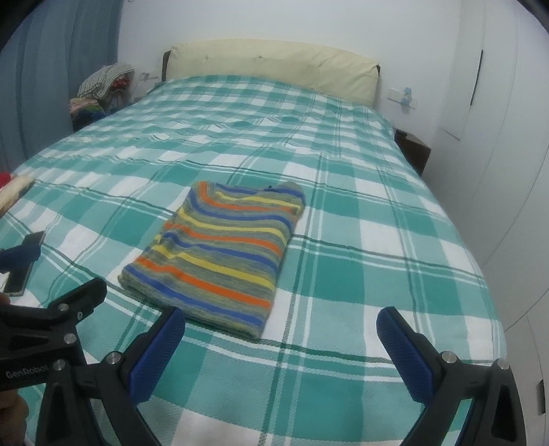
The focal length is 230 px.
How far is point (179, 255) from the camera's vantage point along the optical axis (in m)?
0.269

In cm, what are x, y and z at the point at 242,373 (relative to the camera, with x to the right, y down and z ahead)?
(-3.2, 14.2, 18.2)

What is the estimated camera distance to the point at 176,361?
18.0 centimetres

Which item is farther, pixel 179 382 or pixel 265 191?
pixel 265 191

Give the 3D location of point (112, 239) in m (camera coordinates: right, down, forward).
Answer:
(-0.262, 0.021, 0.299)

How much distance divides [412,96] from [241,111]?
1.357 metres

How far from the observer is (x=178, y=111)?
107.4 cm

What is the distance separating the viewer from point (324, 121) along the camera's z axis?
106.8cm

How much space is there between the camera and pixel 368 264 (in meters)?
0.308

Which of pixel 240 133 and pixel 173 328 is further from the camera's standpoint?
pixel 240 133

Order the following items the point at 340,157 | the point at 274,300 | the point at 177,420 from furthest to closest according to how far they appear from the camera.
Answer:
1. the point at 340,157
2. the point at 274,300
3. the point at 177,420

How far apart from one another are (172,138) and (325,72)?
1173 mm

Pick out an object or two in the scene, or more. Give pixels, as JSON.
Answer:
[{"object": "phone", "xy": [18, 273]}]

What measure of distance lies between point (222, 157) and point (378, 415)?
0.577 meters

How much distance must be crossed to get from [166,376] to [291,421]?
127 mm

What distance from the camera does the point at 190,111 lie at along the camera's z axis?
107.3cm

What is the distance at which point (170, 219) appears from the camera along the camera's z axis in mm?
332

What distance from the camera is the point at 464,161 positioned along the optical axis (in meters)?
1.082
